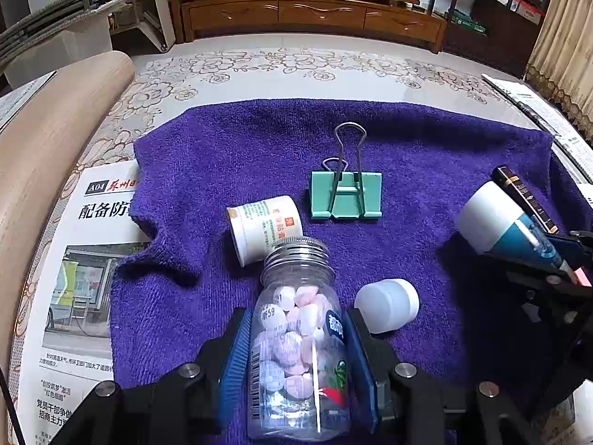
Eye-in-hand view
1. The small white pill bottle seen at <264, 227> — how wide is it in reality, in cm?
3.1 centimeters
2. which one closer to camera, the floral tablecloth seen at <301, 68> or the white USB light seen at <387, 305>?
The white USB light
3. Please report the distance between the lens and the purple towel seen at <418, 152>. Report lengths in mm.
203 millimeters
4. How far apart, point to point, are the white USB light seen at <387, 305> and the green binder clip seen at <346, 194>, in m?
0.071 meters
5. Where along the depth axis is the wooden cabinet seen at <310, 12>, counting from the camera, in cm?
136.6 centimeters
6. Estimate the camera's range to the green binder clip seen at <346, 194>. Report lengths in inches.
6.2 inches
